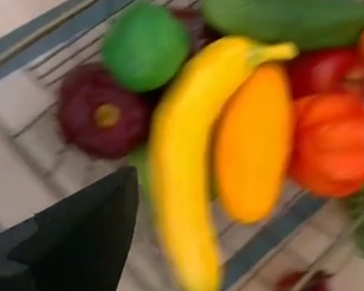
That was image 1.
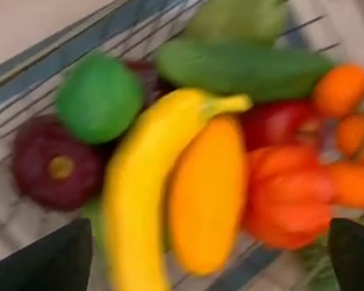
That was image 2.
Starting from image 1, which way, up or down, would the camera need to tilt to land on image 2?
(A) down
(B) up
(B)
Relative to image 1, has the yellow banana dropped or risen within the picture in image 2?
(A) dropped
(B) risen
(A)
